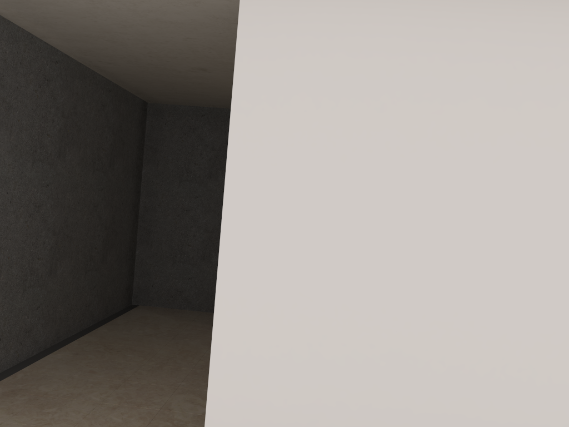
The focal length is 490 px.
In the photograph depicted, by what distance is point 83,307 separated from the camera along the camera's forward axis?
4.82 meters

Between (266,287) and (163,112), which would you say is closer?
(266,287)

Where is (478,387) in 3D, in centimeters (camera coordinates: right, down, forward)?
(83, 74, 210)

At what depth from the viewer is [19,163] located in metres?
3.62

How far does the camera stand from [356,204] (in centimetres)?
213

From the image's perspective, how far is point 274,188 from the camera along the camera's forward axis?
2155 mm

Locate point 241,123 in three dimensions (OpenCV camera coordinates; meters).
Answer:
(-0.19, -0.40, 2.16)

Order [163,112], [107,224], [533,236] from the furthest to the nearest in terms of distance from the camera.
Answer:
[163,112] > [107,224] > [533,236]

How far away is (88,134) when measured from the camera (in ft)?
15.2

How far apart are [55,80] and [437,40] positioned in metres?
3.17

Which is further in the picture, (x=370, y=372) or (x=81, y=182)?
(x=81, y=182)

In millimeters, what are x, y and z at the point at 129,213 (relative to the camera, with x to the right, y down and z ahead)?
(-1817, 3, 5787)

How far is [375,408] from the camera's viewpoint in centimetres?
213

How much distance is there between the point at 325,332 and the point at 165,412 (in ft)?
5.27

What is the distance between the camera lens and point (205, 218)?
6.02 m

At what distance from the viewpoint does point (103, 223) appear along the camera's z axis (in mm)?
5102

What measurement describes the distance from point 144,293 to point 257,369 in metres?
4.25

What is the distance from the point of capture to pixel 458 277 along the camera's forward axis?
6.89 ft

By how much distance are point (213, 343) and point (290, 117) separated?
41.4 inches

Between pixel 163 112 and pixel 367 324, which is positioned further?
pixel 163 112

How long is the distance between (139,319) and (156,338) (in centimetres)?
76

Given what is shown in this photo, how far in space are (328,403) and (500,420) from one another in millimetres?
733

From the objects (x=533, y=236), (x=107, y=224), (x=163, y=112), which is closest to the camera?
(x=533, y=236)
